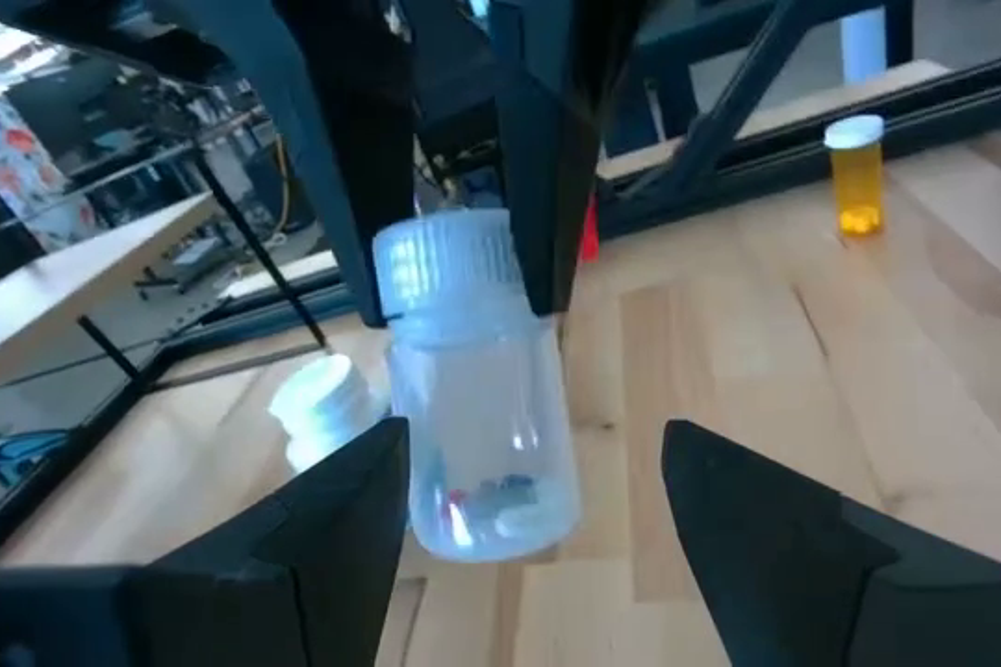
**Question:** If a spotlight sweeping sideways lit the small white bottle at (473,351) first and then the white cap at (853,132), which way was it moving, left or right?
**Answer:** right

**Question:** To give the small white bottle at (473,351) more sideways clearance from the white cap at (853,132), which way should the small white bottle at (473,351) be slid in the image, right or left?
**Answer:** left

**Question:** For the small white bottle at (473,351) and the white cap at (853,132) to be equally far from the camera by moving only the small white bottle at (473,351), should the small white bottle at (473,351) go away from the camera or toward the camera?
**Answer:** away from the camera

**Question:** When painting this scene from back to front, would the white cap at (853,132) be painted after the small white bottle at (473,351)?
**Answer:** no

